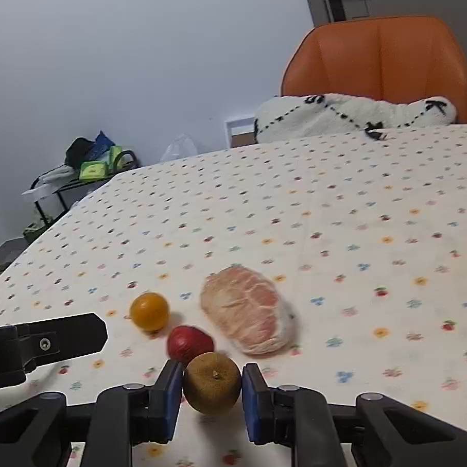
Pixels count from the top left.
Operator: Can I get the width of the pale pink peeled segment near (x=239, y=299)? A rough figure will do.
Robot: ~4 cm
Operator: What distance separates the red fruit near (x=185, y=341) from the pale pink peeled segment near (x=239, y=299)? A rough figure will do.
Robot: ~4 cm
